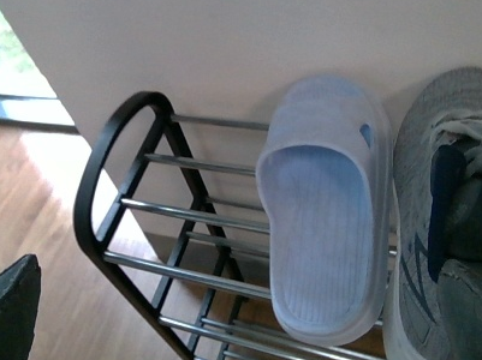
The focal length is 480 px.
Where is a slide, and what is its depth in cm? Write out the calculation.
Location: (326, 221)
Opposite edges: (265, 208), (388, 212)
Span in the image = √((388 − 265)² + (212 − 208)²) = 123 px
Real span ≈ 9.5 cm
Distance from the camera = focal length × real span / span in the image = 480 × 9.5 / 123 = 37.1 cm
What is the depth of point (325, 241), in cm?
36.5
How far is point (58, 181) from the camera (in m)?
1.385
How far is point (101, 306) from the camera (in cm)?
107.0
